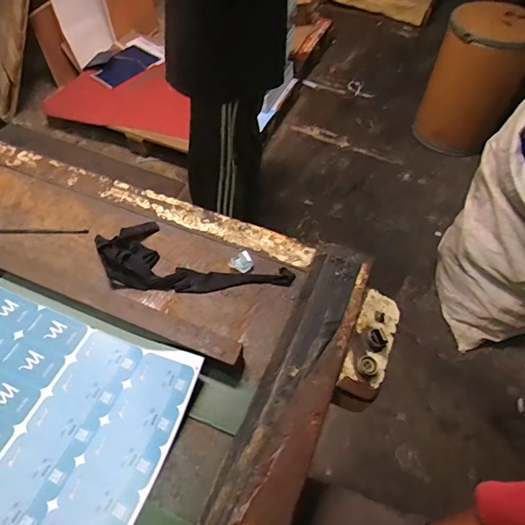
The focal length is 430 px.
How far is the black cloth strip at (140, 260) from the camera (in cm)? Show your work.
Endpoints: (102, 263), (295, 276)
Actual size ≈ 33.7 cm
Size in the image = √((295 - 102)² + (276 - 263)²) = 193 px
Distance from the camera = focal length · actual size / size in the image = 430 · 33.7 / 193 = 75.1 cm
